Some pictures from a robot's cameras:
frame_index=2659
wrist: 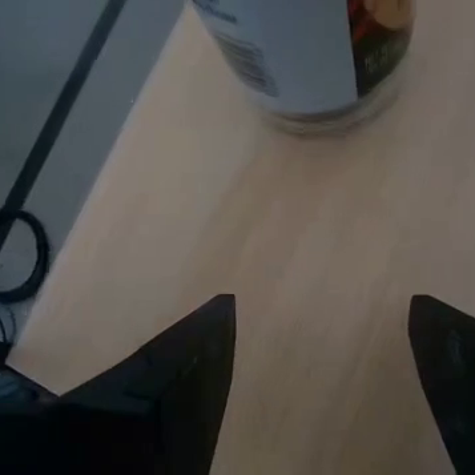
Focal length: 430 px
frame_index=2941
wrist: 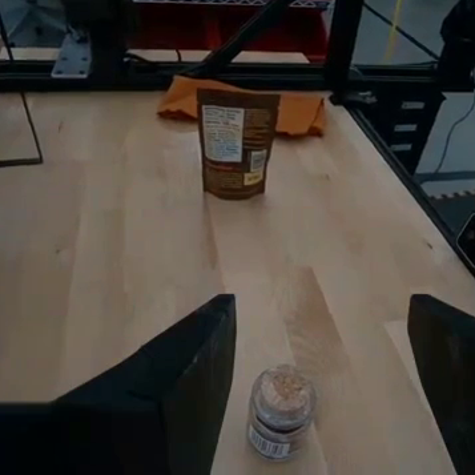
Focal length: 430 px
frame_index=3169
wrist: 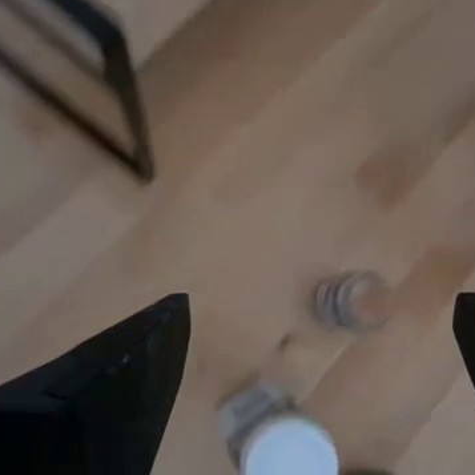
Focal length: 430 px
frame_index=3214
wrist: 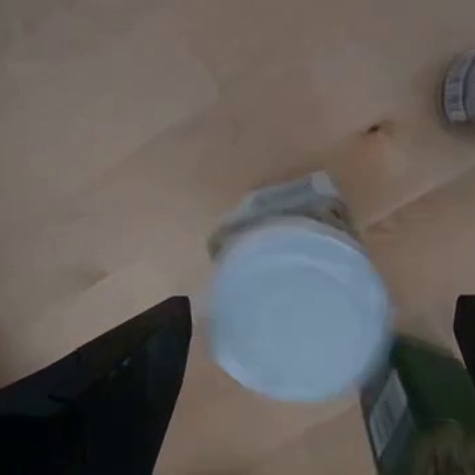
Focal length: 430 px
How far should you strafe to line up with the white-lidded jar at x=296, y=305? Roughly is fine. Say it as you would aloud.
seven millimetres to the left

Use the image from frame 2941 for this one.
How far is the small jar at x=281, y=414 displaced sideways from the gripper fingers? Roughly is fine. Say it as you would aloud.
thirteen millimetres to the left

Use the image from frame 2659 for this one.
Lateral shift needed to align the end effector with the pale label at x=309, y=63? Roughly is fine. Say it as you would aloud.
four millimetres to the left

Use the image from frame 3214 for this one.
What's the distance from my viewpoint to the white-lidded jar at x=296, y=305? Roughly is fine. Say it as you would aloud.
one hundred three millimetres

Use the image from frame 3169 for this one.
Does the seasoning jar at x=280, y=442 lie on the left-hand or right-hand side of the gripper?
left

